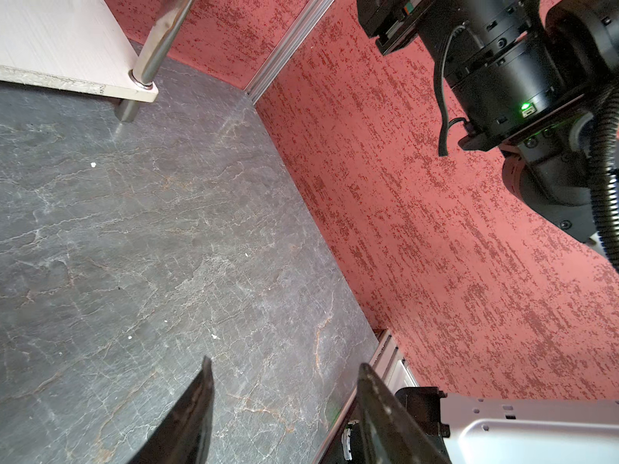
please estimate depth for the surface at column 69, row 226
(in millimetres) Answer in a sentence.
The distance between the lens and the surface at column 69, row 226 is 247 millimetres.
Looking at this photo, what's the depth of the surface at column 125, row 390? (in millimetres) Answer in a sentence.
The distance from the camera to the surface at column 125, row 390 is 224 millimetres.
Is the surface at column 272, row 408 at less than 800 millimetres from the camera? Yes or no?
Yes
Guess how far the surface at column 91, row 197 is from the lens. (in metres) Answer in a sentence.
The surface at column 91, row 197 is at a depth of 0.277 metres.
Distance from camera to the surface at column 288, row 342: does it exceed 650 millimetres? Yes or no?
No
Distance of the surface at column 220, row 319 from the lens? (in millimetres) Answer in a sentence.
From where the picture was taken, the surface at column 220, row 319 is about 332 millimetres away.
